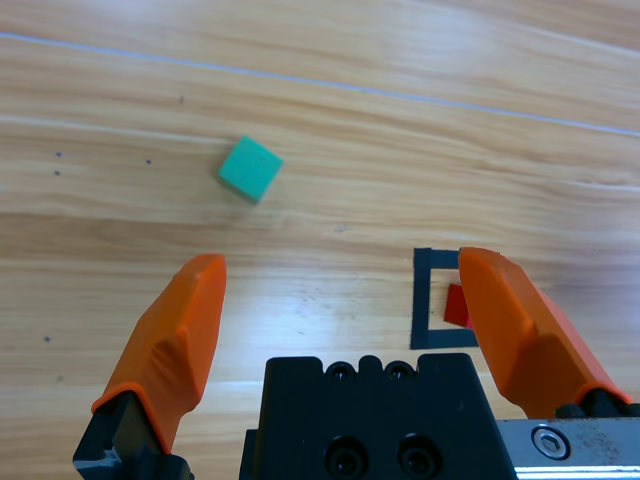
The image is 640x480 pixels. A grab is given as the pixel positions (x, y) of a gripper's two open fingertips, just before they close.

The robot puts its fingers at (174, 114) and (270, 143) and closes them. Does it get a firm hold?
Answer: No

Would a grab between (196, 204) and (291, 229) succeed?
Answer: No

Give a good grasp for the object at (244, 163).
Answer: [[218, 155], [278, 194]]

